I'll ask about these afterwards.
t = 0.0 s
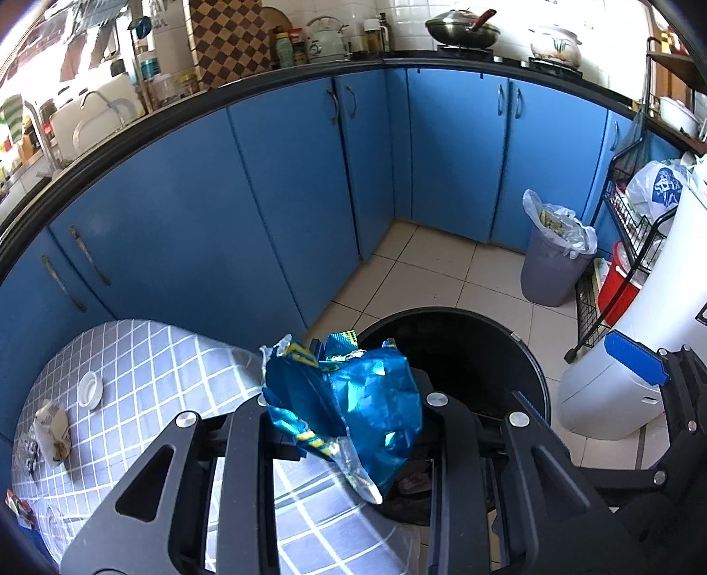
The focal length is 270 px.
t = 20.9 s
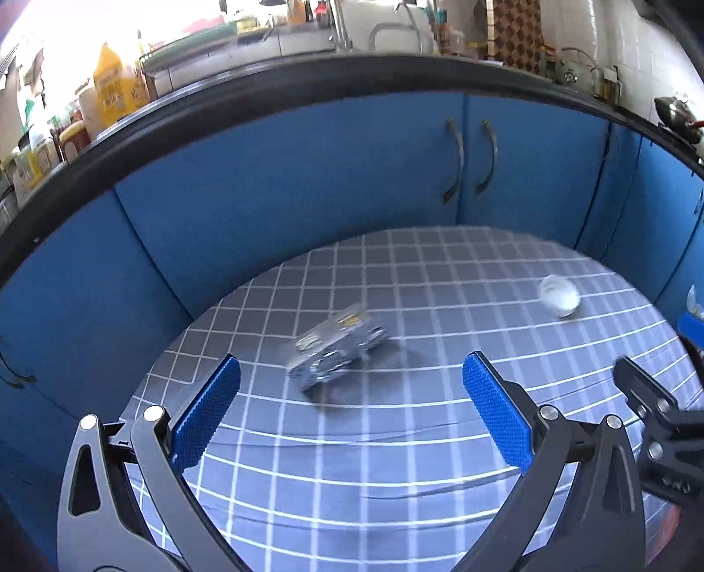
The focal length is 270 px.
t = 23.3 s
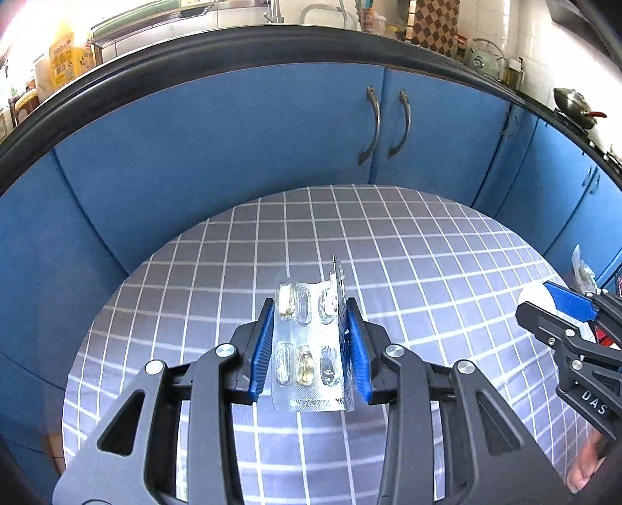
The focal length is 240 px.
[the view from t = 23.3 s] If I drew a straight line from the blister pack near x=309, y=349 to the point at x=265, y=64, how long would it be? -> 22.6 cm
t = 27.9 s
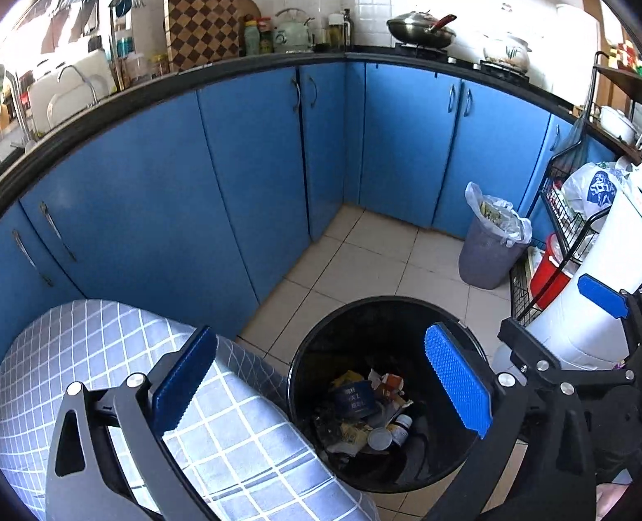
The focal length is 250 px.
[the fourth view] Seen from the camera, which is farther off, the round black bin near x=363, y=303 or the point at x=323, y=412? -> The point at x=323, y=412
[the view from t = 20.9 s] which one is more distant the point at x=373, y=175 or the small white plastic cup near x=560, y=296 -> The point at x=373, y=175
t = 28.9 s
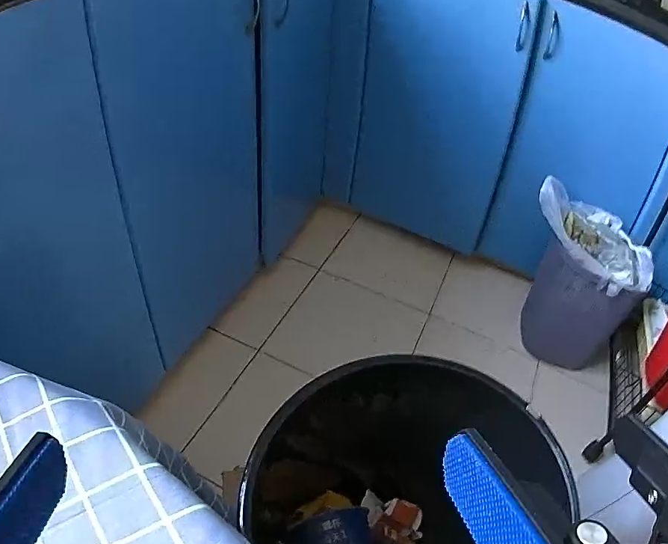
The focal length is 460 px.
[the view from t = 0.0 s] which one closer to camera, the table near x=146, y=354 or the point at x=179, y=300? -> The table near x=146, y=354
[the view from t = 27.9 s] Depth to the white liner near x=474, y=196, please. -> 75.4 cm
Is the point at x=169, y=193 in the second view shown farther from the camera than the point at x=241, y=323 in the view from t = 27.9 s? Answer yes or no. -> No
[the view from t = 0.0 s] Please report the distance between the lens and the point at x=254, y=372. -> 18.6 cm
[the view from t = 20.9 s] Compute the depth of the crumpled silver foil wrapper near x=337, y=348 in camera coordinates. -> 15.9 cm
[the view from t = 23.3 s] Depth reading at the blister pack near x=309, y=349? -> 10.1 cm
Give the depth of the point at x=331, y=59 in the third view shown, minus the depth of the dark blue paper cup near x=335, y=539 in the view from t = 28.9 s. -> -17.7 cm
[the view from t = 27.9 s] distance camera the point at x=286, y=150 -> 70.3 cm
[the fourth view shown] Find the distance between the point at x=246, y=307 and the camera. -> 79.9 cm
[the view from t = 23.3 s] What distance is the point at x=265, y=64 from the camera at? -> 16.6 cm
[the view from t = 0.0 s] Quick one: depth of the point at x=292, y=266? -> 72.3 cm
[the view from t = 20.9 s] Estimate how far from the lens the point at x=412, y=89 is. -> 20.9 cm
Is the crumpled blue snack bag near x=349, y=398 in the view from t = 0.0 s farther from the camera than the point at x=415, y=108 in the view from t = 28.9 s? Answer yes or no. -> No
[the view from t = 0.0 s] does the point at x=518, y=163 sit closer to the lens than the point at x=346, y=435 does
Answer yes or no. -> No
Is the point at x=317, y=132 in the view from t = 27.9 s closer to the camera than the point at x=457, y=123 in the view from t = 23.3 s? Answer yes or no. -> No
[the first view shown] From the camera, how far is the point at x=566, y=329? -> 78.4 cm
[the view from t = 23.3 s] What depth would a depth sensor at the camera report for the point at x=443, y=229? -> 23.1 cm
